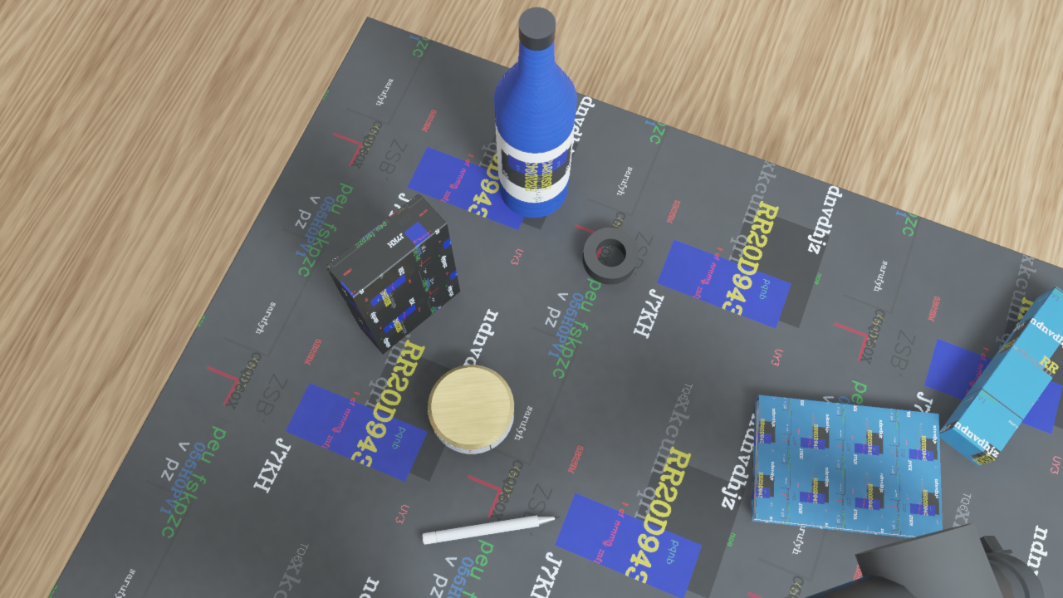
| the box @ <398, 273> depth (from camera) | 834 millimeters. |
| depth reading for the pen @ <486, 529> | 910 millimeters. |
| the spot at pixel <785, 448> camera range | 929 millimeters. |
